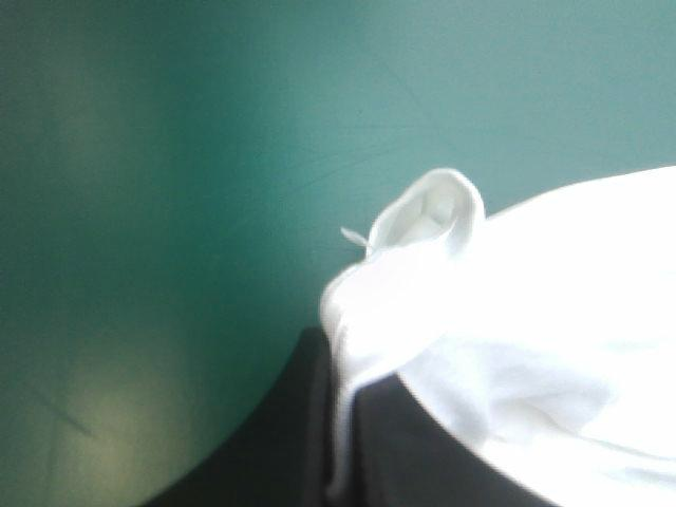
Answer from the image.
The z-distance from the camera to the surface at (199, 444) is 28.9 cm.
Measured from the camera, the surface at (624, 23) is 35.9 cm away.
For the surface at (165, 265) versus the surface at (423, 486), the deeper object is the surface at (165, 265).
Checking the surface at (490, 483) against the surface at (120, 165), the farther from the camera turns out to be the surface at (120, 165).
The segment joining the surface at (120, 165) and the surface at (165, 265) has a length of 7.2 cm.
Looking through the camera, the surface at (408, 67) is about 34.8 cm away.
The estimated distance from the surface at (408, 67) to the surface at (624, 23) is 15.2 cm.
